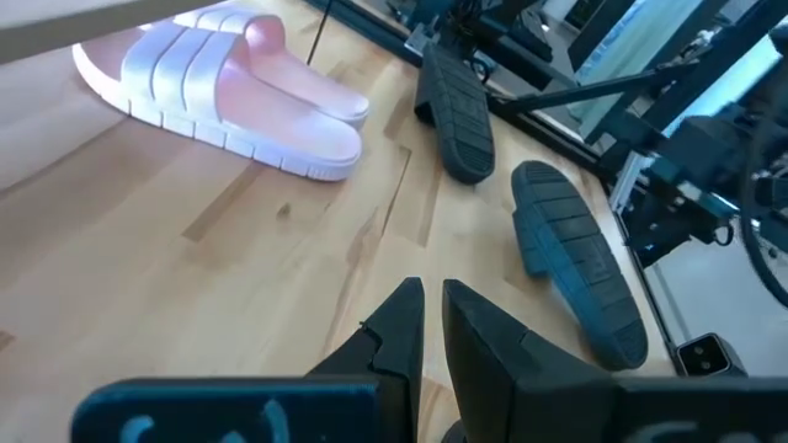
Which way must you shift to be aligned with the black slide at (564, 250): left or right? Right.
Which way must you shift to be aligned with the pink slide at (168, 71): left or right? Left.
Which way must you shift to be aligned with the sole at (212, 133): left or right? Left.
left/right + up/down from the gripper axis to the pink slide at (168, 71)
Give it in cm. Left by 19.1 cm / up by 6.3 cm.
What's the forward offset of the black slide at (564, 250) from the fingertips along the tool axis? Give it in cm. 25.2 cm.
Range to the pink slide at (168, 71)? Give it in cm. 31.1 cm.
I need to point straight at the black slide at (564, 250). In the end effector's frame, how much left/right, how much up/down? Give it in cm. Right by 14.8 cm / down by 9.6 cm.
